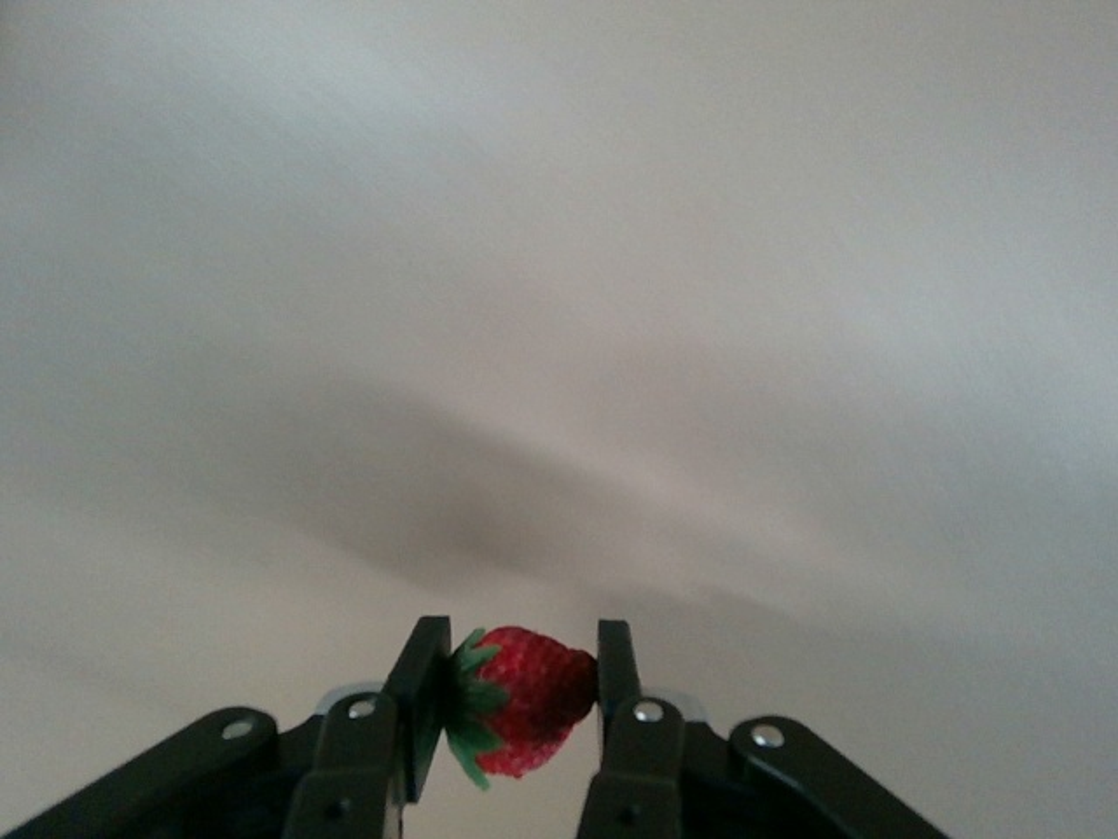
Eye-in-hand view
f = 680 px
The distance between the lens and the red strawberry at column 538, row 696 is 13.7cm.
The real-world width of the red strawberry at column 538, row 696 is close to 3.0cm.
